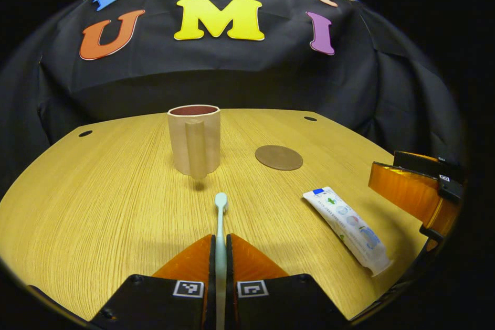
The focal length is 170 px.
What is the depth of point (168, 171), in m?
0.256
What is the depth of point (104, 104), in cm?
48.1
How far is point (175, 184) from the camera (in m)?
0.231
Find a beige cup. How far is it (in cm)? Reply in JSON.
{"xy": [193, 119], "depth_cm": 19.0}
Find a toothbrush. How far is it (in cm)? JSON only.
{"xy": [221, 198], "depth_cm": 18.9}
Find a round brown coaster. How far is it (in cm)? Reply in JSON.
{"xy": [274, 156], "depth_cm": 29.7}
